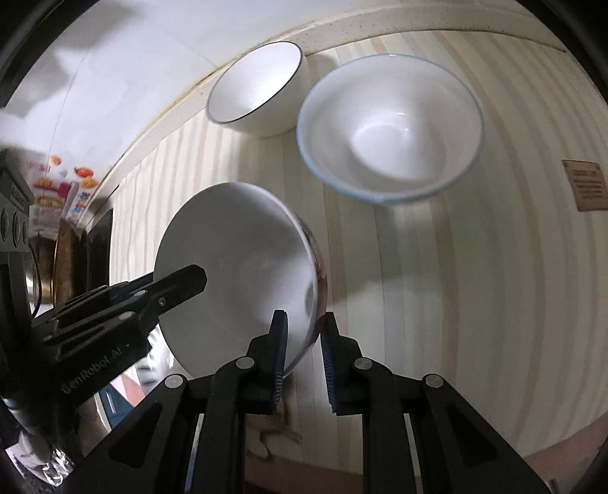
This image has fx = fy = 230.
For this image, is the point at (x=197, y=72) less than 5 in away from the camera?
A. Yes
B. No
B
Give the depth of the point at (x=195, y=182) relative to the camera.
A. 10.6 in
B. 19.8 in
A
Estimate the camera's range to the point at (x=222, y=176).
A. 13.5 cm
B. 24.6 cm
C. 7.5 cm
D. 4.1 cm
B
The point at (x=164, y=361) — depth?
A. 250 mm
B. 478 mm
A
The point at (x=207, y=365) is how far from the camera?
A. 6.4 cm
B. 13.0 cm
B
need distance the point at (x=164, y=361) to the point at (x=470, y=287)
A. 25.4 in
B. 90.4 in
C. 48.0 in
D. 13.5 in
D
